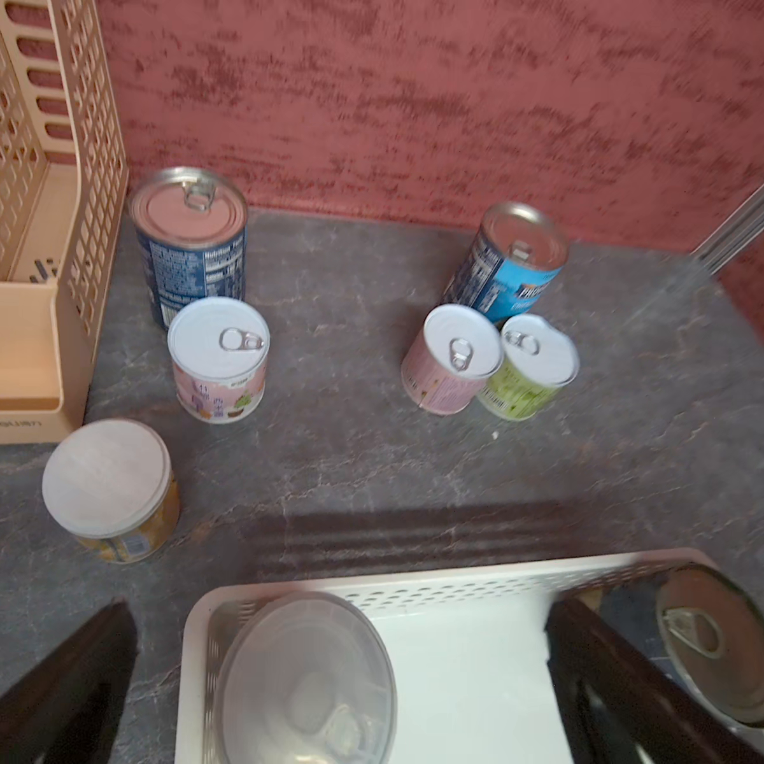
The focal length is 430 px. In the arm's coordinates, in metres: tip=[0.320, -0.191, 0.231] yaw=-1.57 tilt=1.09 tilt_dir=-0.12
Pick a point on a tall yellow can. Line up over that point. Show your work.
Tall yellow can: pixel (303, 674)
Going straight down, the gripper lands at: (294, 653)
Gap right in the image ~ 0.003 m
Gap up in the image ~ -0.006 m
Image right, in the arm's axes = (cos(yaw), sin(yaw)) = (cos(-1.57), sin(-1.57)) = (0.001, -1.000)
Image up, in the arm's axes = (-sin(yaw), cos(yaw)) = (1.000, 0.001)
Move = gap right * image right + gap up * image up = 0.003 * (0.001, -1.000) + (-0.006) * (1.000, 0.001) = (-0.006, -0.003) m
Target = tip + move = (0.320, -0.191) + (-0.006, -0.003) = (0.314, -0.194) m
Length of the move = sqrt((-0.006)**2 + (-0.003)**2) = 0.007 m
Already lined up (within 0.02 m)? 0.007 < 0.02, so yes
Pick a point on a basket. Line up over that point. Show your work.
Basket: pixel (462, 574)
Going straight down, the gripper lands at: (294, 653)
Gap right in the image ~ 0.107 m
Gap up in the image ~ 0.044 m
Image right, in the arm's axes = (cos(yaw), sin(yaw)) = (cos(-1.57), sin(-1.57)) = (0.001, -1.000)
Image up, in the arm's axes = (-sin(yaw), cos(yaw)) = (1.000, 0.001)
Move = gap right * image right + gap up * image up = 0.107 * (0.001, -1.000) + 0.044 * (1.000, 0.001) = (0.044, -0.107) m
Target = tip + move = (0.320, -0.191) + (0.044, -0.107) = (0.364, -0.298) m
Length of the move = sqrt(0.044**2 + (-0.107)**2) = 0.116 m
Already lined up (within 0.02 m)? 0.116 >= 0.02, so no
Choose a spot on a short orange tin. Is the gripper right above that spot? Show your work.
Short orange tin: pixel (111, 489)
Going straight down, the gripper lands at: (294, 653)
Gap right in the image ~ -0.100 m
Gap up in the image ~ 0.079 m
Image right, in the arm's axes = (cos(yaw), sin(yaw)) = (cos(-1.57), sin(-1.57)) = (0.001, -1.000)
Image up, in the arm's axes = (-sin(yaw), cos(yaw)) = (1.000, 0.001)
Move = gap right * image right + gap up * image up = -0.100 * (0.001, -1.000) + 0.079 * (1.000, 0.001) = (0.079, 0.100) m
Target = tip + move = (0.320, -0.191) + (0.079, 0.100) = (0.399, -0.091) m
Length of the move = sqrt(0.079**2 + 0.100**2) = 0.127 m
Lined up (within 0.02 m)? 0.127 >= 0.02, so no
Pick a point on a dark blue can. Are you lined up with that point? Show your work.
Dark blue can: pixel (191, 251)
Going straight down, the gripper lands at: (294, 653)
Gap right in the image ~ -0.082 m
Gap up in the image ~ 0.233 m
Image right, in the arm's axes = (cos(yaw), sin(yaw)) = (cos(-1.57), sin(-1.57)) = (0.001, -1.000)
Image up, in the arm's axes = (-sin(yaw), cos(yaw)) = (1.000, 0.001)
Move = gap right * image right + gap up * image up = -0.082 * (0.001, -1.000) + 0.233 * (1.000, 0.001) = (0.233, 0.082) m
Target = tip + move = (0.320, -0.191) + (0.233, 0.082) = (0.553, -0.109) m
Length of the move = sqrt(0.233**2 + 0.082**2) = 0.247 m
Lined up (within 0.02 m)? 0.247 >= 0.02, so no
